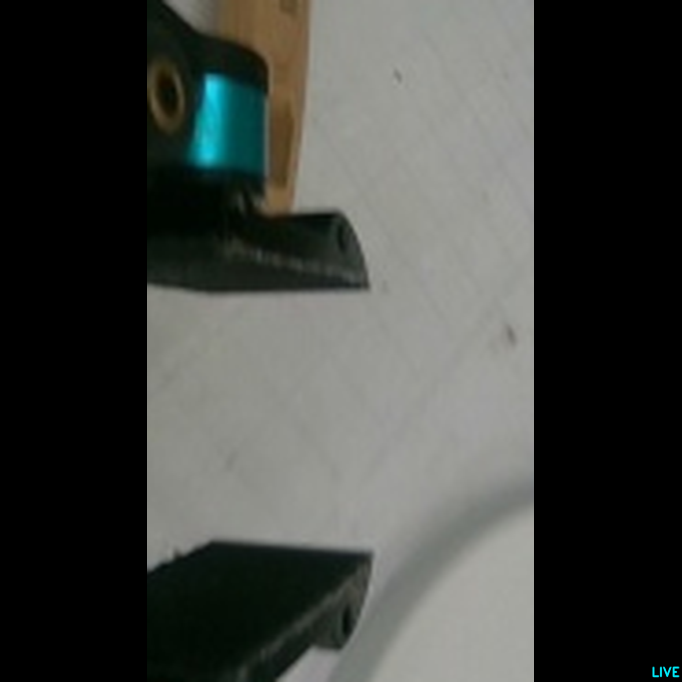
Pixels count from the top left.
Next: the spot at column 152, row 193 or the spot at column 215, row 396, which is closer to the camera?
spot at column 152, row 193
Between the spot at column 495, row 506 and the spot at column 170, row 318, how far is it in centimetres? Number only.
11.5
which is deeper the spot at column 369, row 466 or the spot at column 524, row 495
spot at column 524, row 495
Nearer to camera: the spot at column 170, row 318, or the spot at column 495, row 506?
spot at column 170, row 318
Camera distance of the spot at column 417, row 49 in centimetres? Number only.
24.1
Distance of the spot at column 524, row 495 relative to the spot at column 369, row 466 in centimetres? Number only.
6.3
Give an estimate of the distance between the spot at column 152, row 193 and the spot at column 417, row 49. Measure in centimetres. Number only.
18.5
